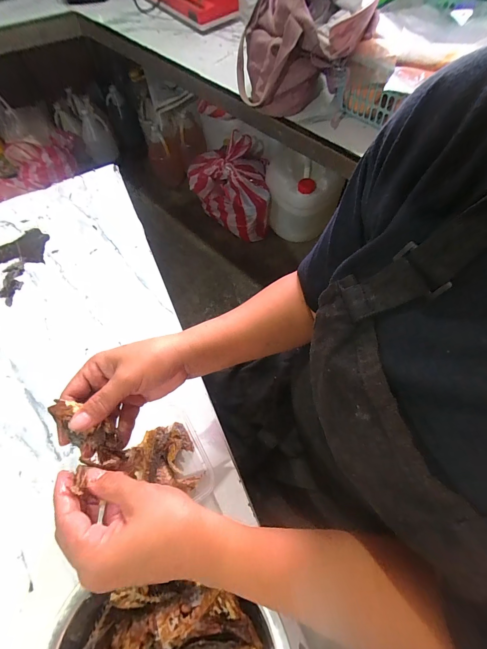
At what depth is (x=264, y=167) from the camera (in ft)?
4.083

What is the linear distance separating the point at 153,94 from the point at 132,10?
0.889 feet

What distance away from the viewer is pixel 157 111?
133.0 centimetres

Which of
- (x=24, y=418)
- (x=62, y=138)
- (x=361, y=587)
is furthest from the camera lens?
(x=62, y=138)

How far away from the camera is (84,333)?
1.520 feet

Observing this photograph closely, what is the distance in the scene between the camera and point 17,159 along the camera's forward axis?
1454mm

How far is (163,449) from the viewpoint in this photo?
14.09 inches

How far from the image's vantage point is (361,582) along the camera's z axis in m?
0.220

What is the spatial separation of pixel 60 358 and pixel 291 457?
0.372m

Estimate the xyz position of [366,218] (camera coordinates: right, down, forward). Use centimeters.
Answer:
(9.7, -8.3, 22.5)

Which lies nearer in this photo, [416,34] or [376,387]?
[376,387]

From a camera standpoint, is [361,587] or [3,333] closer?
[361,587]

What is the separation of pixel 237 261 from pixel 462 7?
1.046 metres

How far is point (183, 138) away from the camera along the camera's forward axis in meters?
1.549

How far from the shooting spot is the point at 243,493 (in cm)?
35.5

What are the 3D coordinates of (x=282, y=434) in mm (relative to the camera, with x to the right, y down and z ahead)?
(55, 155, 405)

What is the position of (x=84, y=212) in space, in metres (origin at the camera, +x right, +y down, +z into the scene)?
(-0.320, -0.225, 0.580)

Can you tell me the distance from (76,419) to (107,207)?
487 mm

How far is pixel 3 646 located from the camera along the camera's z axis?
305 millimetres

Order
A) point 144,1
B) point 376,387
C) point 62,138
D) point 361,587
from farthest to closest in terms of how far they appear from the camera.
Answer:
point 62,138 > point 144,1 > point 361,587 > point 376,387

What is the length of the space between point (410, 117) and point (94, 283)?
1.621 ft

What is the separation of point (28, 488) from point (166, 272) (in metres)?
1.032

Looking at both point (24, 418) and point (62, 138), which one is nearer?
point (24, 418)
